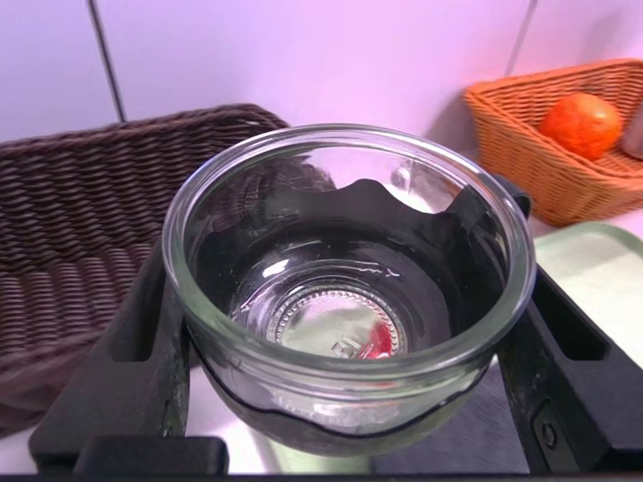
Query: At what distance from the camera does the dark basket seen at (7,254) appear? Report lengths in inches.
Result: Approximately 12.6 in.
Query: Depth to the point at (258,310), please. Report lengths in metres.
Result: Approximately 0.130 m.
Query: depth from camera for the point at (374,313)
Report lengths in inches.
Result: Approximately 5.3 in.
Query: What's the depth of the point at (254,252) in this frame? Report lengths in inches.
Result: Approximately 5.2 in.
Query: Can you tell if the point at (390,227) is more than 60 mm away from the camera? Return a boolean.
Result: True
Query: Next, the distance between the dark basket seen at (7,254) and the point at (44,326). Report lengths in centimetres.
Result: Approximately 7.2 cm.
